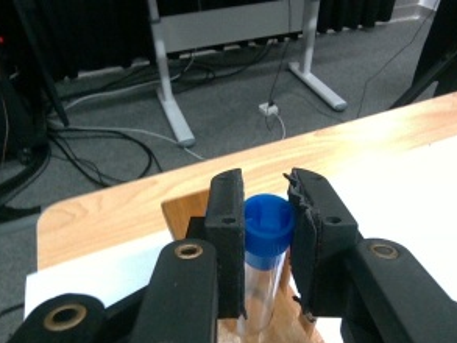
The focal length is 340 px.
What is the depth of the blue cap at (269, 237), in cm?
9.8
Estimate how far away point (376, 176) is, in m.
0.33
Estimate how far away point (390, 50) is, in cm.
203.5
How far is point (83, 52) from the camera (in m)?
1.73
